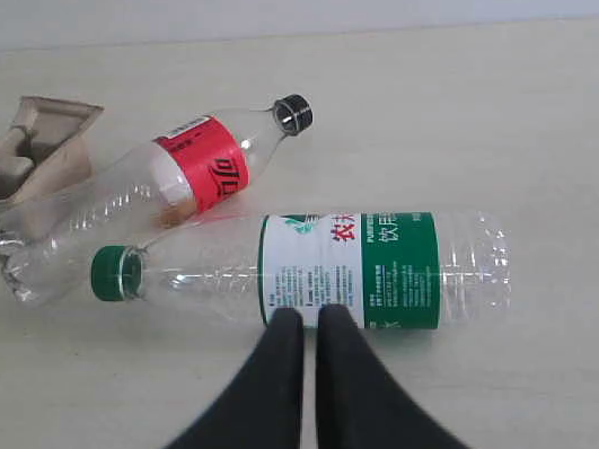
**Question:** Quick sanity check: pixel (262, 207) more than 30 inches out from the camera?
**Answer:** No

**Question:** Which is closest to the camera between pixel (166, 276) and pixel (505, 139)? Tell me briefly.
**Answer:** Looking at pixel (166, 276) and pixel (505, 139), the camera sits closer to pixel (166, 276).

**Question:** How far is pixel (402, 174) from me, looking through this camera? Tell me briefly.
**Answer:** Measured from the camera, pixel (402, 174) is 16.7 inches away.

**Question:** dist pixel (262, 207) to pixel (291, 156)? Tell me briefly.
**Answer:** Pixel (291, 156) lies at a distance from pixel (262, 207) of about 2.6 inches.

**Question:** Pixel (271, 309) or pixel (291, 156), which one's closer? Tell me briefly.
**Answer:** Between pixel (291, 156) and pixel (271, 309), the one more in the foreground is pixel (271, 309).

